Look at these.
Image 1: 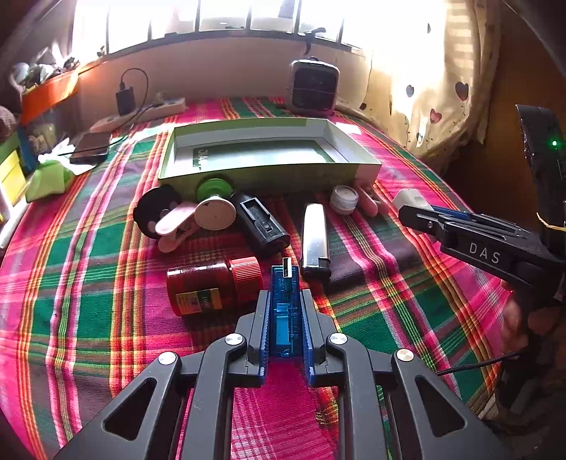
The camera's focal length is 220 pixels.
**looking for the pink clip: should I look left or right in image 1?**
left

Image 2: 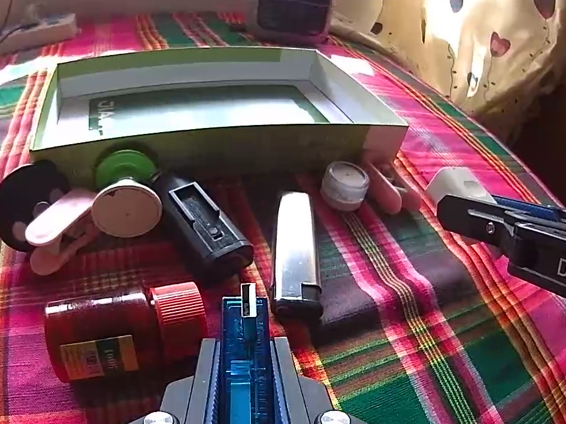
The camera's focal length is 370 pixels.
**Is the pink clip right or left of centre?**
left

